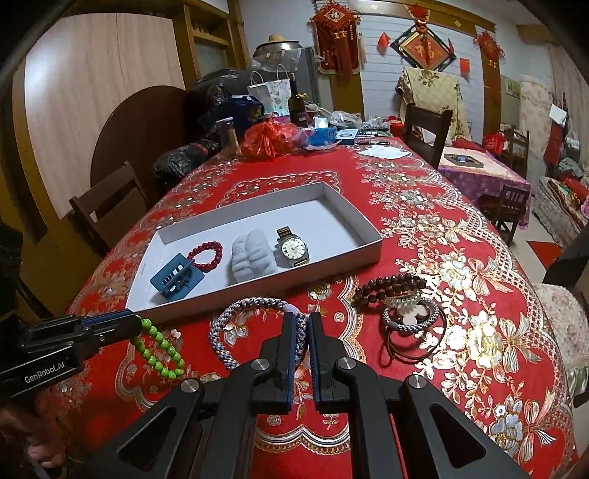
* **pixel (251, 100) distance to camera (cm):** 77
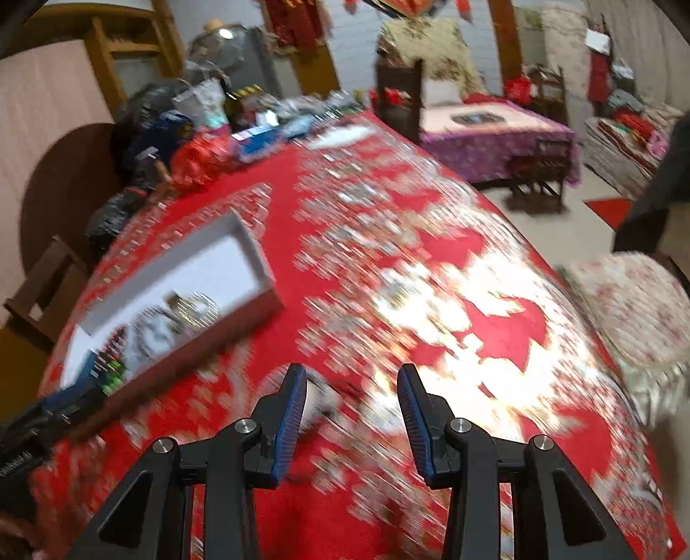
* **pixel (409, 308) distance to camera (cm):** 22
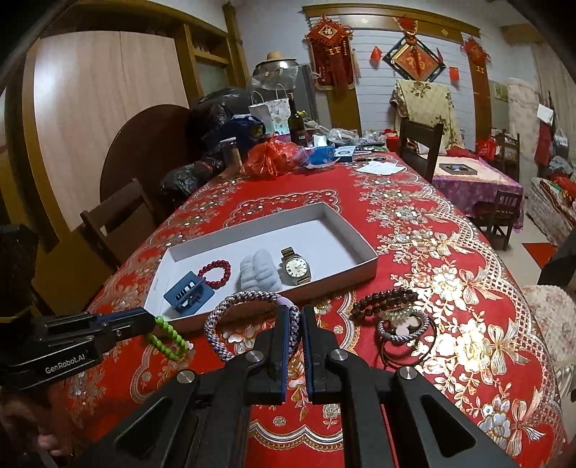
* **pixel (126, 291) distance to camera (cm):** 39
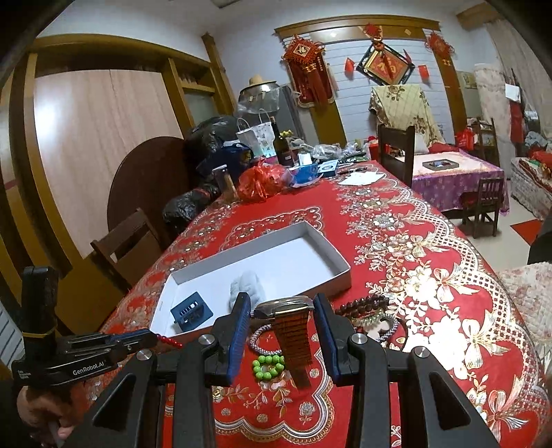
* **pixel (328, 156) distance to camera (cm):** 102
